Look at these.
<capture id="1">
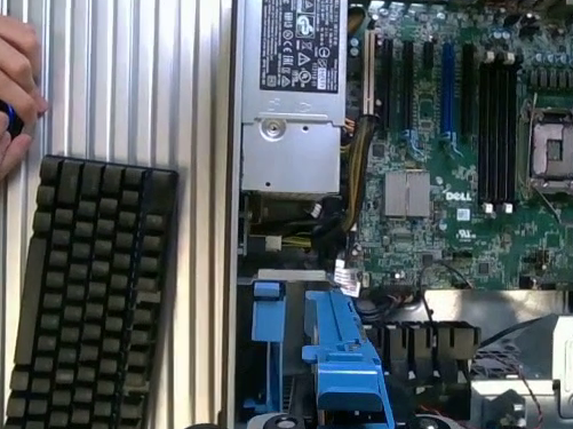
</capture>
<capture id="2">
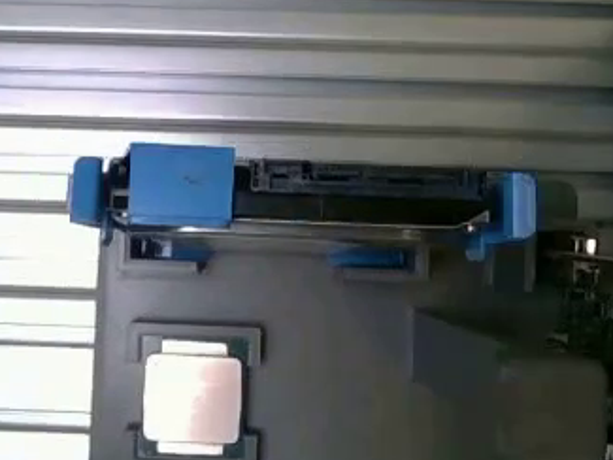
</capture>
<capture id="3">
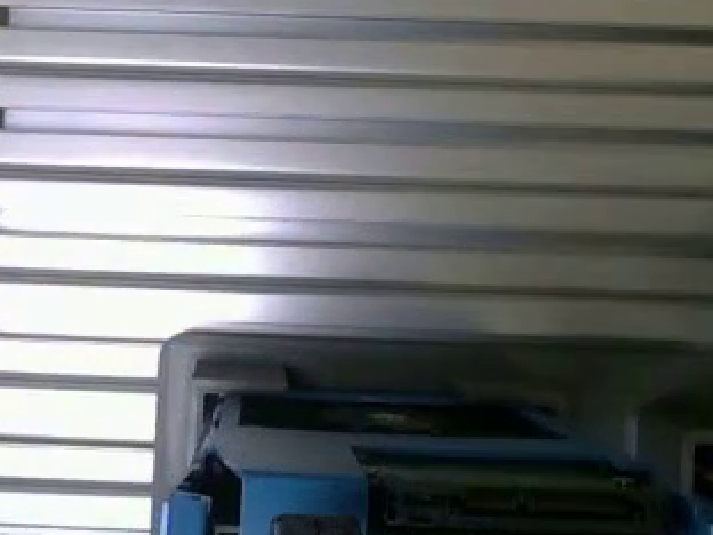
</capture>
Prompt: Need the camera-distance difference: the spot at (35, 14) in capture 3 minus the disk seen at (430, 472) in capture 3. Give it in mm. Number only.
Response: 126

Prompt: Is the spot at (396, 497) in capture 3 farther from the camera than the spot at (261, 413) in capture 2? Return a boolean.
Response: False

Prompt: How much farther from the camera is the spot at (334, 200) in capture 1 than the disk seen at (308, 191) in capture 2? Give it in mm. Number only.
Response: 174

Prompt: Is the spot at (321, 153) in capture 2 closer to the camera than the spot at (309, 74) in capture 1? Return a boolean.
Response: False

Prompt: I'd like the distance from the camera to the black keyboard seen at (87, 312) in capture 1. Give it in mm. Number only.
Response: 416

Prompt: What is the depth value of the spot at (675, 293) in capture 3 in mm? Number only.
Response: 357

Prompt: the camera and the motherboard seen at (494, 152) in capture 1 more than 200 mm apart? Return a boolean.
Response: True

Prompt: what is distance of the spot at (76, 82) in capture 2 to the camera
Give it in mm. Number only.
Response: 335

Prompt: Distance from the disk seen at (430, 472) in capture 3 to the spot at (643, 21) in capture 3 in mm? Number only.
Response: 223

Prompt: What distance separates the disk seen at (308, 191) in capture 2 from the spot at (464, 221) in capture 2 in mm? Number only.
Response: 40

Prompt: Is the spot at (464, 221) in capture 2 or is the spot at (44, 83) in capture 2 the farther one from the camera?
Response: spot at (44, 83) in capture 2

